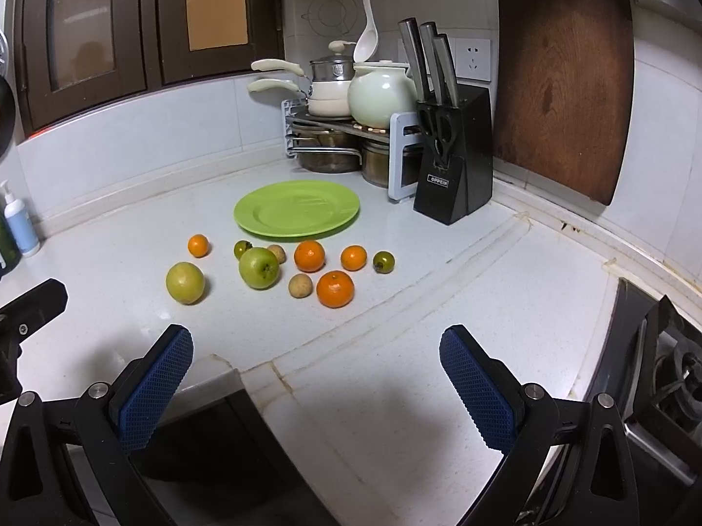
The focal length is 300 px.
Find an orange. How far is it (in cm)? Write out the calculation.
Location: (335, 289)
Edge pixels: (326, 272), (343, 305)
Span in pixels = √((343 - 326)² + (305 - 272)²) = 37 px
True span ≈ 4.1 cm
Depth = focal length · true span / span in pixels = 300 · 4.1 / 37 = 33.2 cm
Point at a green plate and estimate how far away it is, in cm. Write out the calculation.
Location: (302, 208)
Edge pixels: (234, 208), (358, 208)
Span in pixels = 358 - 234 = 124 px
True span ≈ 21.9 cm
Depth = focal length · true span / span in pixels = 300 · 21.9 / 124 = 53.0 cm
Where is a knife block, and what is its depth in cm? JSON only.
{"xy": [457, 173], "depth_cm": 43.3}
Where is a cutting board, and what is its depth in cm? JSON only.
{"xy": [562, 114], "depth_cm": 34.5}
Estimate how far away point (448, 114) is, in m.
0.368
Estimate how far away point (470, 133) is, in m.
0.398
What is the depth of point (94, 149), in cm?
54.1
